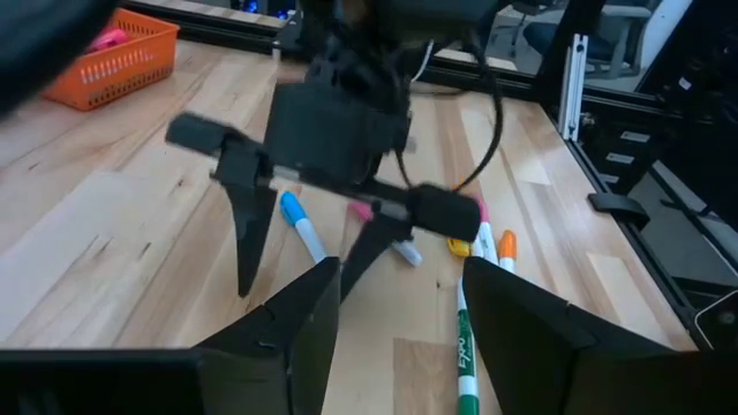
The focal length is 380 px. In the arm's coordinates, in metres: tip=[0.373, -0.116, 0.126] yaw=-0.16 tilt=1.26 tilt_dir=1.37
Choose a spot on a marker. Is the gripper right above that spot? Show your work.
Marker: at (291, 208)
Going straight down, the gripper lands: below the picture
Gap right in the picture ≈ -0.063 m
Gap up in the picture ≈ 0.167 m
Picture right, in the arm's axes = (cos(yaw), sin(yaw)) = (cos(-0.16), sin(-0.16)) = (0.987, -0.159)
Picture up, in the arm's axes = (-sin(yaw), cos(yaw)) = (0.159, 0.987)
Move = gap right × picture right + gap up × picture up = -0.063 × (0.987, -0.159) + 0.167 × (0.159, 0.987) = (-0.036, 0.175) m
Target = tip + move = (0.373, -0.116) + (-0.036, 0.175) = (0.337, 0.059) m
Length of the move = √((-0.036)² + 0.175²) = 0.179 m
Lined up (within 0.02 m)? 0.179 ≥ 0.02, so no
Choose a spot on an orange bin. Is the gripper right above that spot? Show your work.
Orange bin: at (113, 70)
Going straight down, the gripper lands: below the picture
Gap right in the picture ≈ -0.274 m
Gap up in the picture ≈ 0.318 m
Picture right, in the arm's axes = (cos(yaw), sin(yaw)) = (cos(-0.16), sin(-0.16)) = (0.987, -0.159)
Picture up, in the arm's axes = (-sin(yaw), cos(yaw)) = (0.159, 0.987)
Move = gap right × picture right + gap up × picture up = -0.274 × (0.987, -0.159) + 0.318 × (0.159, 0.987) = (-0.220, 0.357) m
Target = tip + move = (0.373, -0.116) + (-0.220, 0.357) = (0.153, 0.241) m
Length of the move = √((-0.220)² + 0.357²) = 0.419 m
Lined up (within 0.02 m)? 0.419 ≥ 0.02, so no
